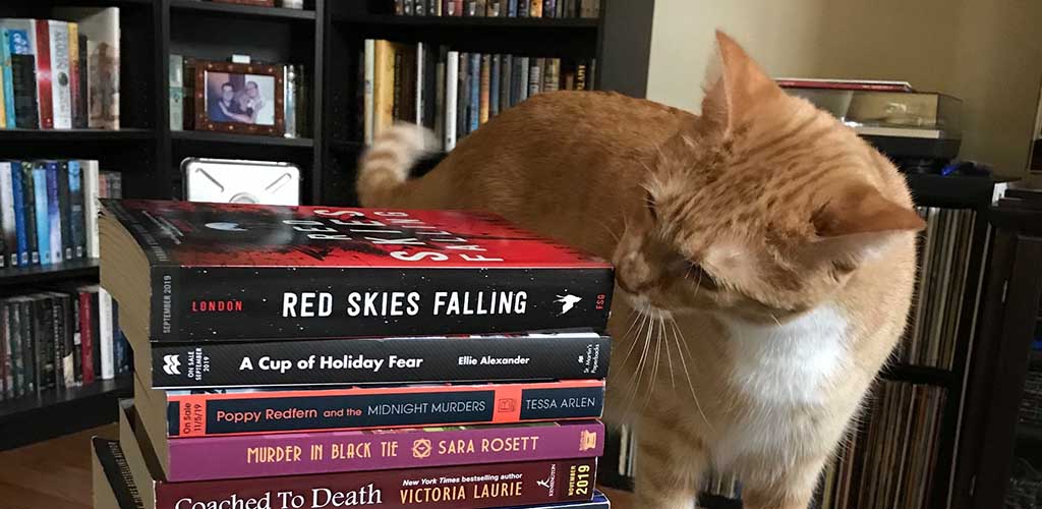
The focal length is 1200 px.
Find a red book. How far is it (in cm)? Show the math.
Position in the image: (341, 271)
Endpoints: (103, 263), (612, 284)
Size in pixels = sqrt((612 - 103)^2 + (284 - 263)^2) = 509 px
Real size: about 22.4 cm
Depth = focal length * real size / size in pixels = 1200 * 22.4 / 509 = 52.8 cm
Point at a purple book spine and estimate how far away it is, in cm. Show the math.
Position in the image: (378, 449)
Endpoints: (171, 461), (602, 439)
Size in pixels = sqrt((602 - 171)^2 + (461 - 439)^2) = 432 px
Real size: about 19.1 cm
Depth = focal length * real size / size in pixels = 1200 * 19.1 / 432 = 53.1 cm
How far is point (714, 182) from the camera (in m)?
0.643
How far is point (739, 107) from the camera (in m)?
0.673
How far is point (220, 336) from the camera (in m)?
0.496
